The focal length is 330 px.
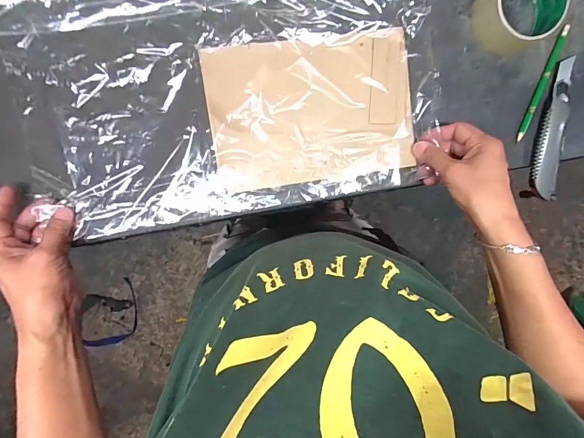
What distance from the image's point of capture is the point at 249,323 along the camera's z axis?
0.834 feet

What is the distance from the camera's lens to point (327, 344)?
22.4 centimetres

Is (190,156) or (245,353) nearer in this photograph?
(245,353)

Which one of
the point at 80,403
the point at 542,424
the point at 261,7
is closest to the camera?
the point at 542,424

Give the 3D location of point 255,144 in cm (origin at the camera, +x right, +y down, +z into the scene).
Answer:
(-4.4, -9.2, 40.8)

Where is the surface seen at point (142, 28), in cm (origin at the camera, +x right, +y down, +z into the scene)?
(-17.2, -22.1, 39.1)

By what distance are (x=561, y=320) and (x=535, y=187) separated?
0.203 meters

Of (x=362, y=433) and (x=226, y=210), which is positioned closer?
(x=362, y=433)

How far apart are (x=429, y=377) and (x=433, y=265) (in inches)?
48.84

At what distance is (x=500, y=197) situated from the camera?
1.082 ft

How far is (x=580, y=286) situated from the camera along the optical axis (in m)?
1.444

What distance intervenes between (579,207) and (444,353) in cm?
162.9

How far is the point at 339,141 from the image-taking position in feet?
1.329

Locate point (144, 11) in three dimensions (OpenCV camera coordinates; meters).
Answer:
(-0.169, -0.240, 0.389)

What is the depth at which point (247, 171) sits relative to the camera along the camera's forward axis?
0.415 metres

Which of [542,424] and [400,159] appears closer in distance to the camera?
[542,424]

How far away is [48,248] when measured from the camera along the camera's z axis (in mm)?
371

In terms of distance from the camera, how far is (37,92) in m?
0.398

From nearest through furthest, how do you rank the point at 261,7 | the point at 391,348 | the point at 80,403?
1. the point at 391,348
2. the point at 80,403
3. the point at 261,7

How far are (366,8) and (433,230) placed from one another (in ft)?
3.572

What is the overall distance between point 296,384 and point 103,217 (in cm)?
33.0

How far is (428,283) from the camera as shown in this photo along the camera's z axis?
0.962 feet

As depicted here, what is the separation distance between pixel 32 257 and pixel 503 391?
439 millimetres
